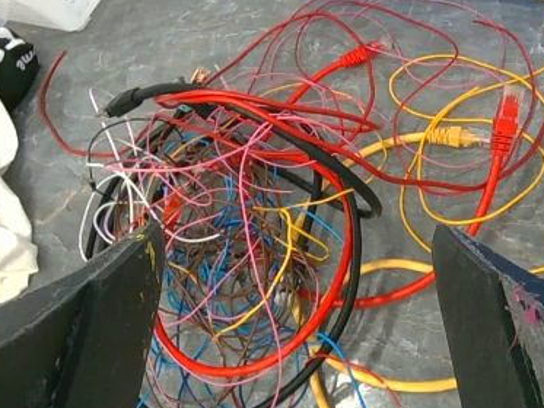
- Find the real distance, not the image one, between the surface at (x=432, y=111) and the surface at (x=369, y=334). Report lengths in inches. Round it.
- approximately 7 in
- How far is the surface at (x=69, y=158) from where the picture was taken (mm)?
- approximately 557 mm
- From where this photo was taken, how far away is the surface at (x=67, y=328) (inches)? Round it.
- approximately 4 in
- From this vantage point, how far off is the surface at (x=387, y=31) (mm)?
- approximately 464 mm
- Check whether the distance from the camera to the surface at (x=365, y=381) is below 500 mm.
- yes
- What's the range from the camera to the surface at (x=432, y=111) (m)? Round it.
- approximately 0.41 m
